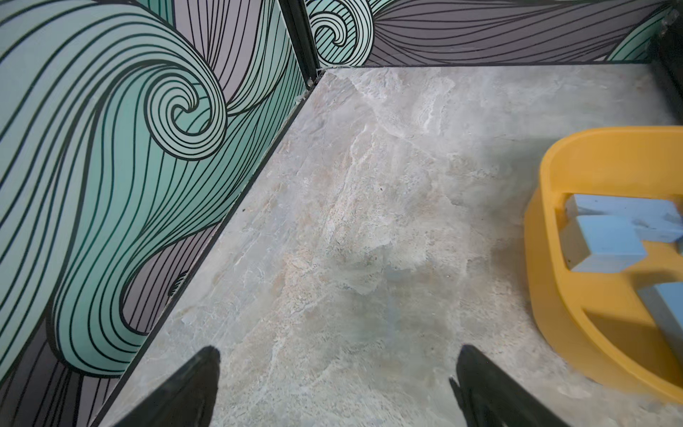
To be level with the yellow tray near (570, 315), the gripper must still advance 2.7 centimeters.
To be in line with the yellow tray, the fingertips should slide 12.1 centimeters right.
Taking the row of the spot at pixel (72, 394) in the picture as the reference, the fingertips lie above it.
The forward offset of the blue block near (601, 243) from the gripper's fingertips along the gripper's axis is 7.9 centimeters.
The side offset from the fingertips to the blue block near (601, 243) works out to 18.5 centimeters right.
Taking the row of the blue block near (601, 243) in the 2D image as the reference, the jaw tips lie below it.
